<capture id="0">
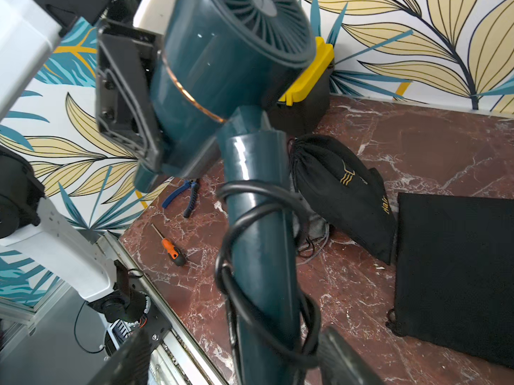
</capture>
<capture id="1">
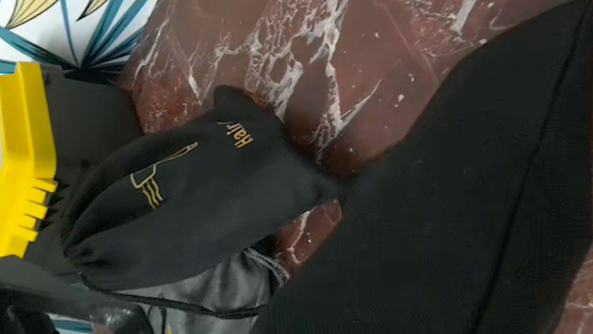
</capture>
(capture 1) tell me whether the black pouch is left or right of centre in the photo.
Left

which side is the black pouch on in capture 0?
Right

